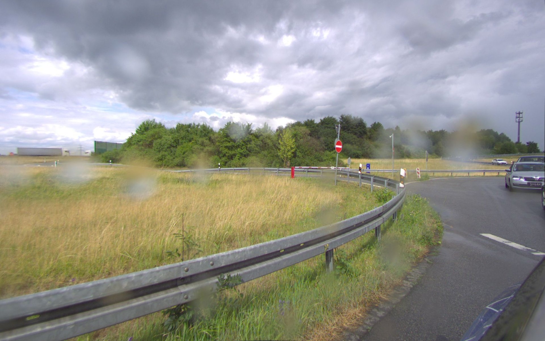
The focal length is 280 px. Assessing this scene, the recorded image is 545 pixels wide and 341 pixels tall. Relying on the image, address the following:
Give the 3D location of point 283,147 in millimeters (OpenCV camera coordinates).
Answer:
(2688, -3298, 50220)

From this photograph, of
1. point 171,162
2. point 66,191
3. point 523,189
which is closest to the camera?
point 523,189

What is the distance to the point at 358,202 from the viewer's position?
1100cm

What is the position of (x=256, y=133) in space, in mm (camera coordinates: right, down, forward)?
(-2300, -6016, 52237)

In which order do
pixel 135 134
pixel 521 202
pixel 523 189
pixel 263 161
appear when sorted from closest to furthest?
1. pixel 521 202
2. pixel 523 189
3. pixel 263 161
4. pixel 135 134

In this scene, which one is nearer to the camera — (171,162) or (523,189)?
(523,189)

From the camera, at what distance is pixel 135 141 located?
69939 mm

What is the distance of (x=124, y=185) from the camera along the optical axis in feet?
73.0

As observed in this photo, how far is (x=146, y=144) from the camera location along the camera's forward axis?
6302cm

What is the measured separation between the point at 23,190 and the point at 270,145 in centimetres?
3585

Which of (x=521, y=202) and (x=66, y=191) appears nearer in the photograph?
(x=521, y=202)

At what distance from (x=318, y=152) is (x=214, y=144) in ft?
67.9

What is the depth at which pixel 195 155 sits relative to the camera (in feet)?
173

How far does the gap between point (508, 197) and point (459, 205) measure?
322 centimetres

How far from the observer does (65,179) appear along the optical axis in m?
22.4

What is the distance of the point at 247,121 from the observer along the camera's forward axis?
5158cm

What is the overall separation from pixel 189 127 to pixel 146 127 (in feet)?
41.8

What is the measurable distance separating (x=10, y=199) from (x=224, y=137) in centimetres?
3826

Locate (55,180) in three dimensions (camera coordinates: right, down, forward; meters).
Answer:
(-15.97, 0.98, 21.09)

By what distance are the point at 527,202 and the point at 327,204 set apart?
6.81 meters

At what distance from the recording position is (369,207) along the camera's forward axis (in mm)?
9778

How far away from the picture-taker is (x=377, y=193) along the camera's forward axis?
13469 millimetres
